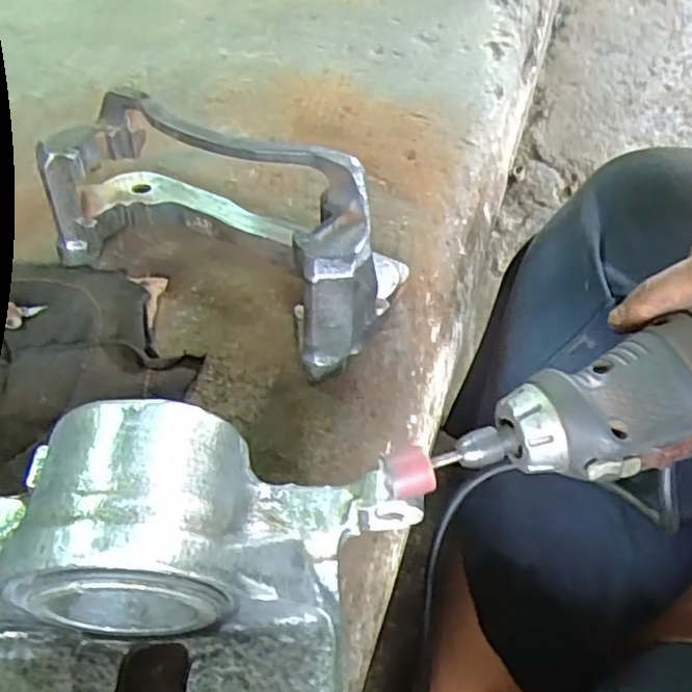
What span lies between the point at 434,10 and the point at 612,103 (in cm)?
42.1

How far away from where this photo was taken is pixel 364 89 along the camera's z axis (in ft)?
1.478

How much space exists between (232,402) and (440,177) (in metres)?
0.187

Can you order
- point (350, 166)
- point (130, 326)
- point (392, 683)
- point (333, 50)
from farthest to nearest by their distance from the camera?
point (333, 50), point (392, 683), point (130, 326), point (350, 166)

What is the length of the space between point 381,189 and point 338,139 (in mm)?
62

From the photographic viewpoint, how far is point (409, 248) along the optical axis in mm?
349

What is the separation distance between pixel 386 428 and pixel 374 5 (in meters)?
0.394

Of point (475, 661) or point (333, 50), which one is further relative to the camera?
point (333, 50)

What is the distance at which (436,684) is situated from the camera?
1.117ft

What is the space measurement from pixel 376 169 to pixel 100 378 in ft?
0.664

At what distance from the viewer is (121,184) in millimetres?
368

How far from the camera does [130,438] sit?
0.619ft

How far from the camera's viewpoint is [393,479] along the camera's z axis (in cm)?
19.8

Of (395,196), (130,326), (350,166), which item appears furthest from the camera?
(395,196)

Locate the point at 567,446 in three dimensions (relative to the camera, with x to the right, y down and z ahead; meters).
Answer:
(0.067, 0.030, 0.196)

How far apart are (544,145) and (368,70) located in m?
0.393

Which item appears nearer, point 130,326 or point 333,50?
point 130,326

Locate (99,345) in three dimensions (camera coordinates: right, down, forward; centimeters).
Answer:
(-11.5, 0.0, 30.4)

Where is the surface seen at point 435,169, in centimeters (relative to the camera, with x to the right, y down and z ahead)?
(5.3, -10.5, 38.7)

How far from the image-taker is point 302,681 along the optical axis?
19.6 centimetres

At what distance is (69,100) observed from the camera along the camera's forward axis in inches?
18.36

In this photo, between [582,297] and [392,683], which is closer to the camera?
[582,297]

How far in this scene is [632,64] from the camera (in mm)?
878
